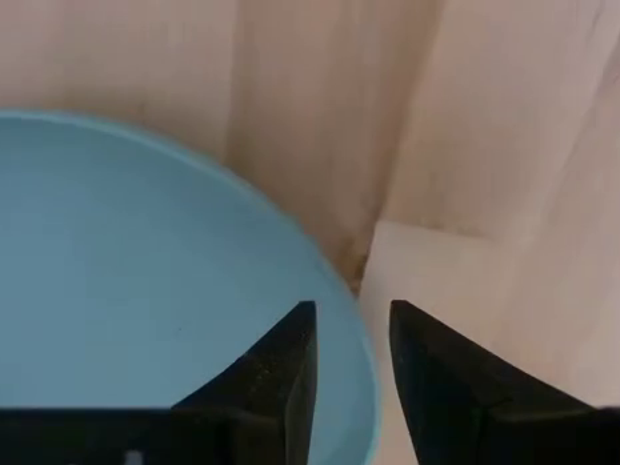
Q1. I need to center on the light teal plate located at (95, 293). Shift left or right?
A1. left

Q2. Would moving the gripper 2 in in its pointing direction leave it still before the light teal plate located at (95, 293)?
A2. no

